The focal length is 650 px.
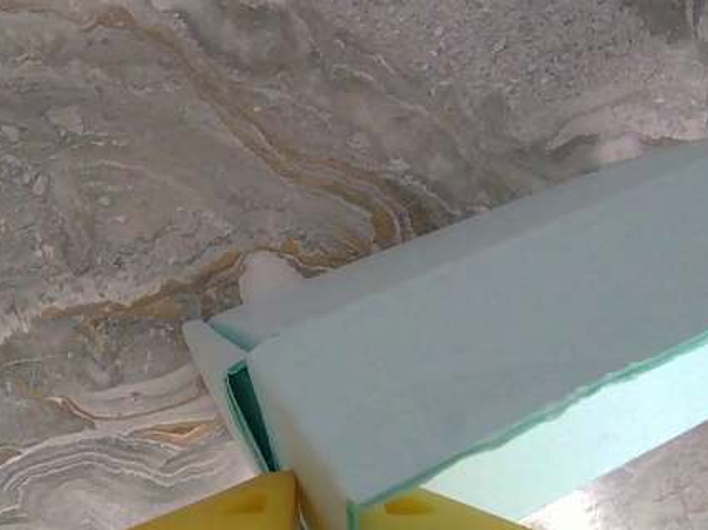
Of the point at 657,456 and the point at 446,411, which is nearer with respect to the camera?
the point at 446,411

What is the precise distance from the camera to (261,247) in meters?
0.200

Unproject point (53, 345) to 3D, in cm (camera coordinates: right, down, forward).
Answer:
(-8.6, 2.3, 18.1)

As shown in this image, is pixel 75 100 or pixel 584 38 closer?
pixel 75 100

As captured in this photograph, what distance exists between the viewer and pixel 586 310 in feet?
0.322

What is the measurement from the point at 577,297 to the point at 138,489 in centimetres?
14.2

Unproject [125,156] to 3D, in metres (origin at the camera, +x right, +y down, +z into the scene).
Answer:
(-0.068, -0.032, 0.189)

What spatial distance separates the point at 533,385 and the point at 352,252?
128 mm

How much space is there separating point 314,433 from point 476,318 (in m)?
0.032

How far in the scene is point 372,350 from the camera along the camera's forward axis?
0.093m

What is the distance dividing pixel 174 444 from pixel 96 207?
74mm

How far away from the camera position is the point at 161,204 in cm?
19.2

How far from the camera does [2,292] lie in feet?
0.582

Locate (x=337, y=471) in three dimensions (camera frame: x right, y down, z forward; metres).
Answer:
(-0.002, 0.024, 0.075)

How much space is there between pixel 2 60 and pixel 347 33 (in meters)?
0.105

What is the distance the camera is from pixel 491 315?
99mm

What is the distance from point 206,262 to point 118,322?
0.031 m

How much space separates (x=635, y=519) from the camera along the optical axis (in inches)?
9.26

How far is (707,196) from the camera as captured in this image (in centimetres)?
12.3

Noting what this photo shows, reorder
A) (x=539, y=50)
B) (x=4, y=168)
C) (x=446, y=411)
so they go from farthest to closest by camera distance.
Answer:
(x=539, y=50) > (x=4, y=168) > (x=446, y=411)

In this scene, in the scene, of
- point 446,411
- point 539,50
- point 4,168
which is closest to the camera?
point 446,411

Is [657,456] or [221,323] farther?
[657,456]

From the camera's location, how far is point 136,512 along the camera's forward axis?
186 mm
